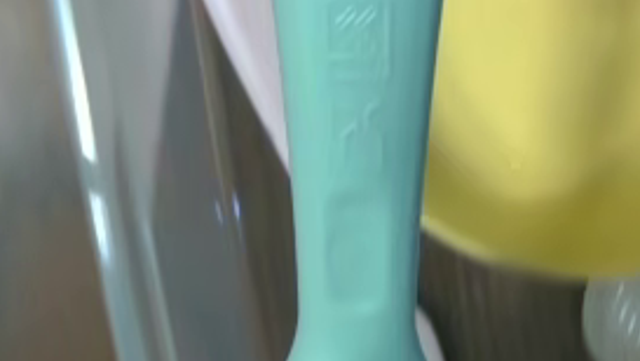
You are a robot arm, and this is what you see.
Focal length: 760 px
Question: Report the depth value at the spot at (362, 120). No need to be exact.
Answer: Roughly 7cm.

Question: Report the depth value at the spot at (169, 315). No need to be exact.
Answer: Roughly 22cm.

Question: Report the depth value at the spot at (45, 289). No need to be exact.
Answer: Roughly 22cm.

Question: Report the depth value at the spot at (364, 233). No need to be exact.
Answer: Roughly 8cm.

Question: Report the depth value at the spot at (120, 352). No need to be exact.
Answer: Roughly 22cm.

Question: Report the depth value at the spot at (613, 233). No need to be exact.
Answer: Roughly 16cm.

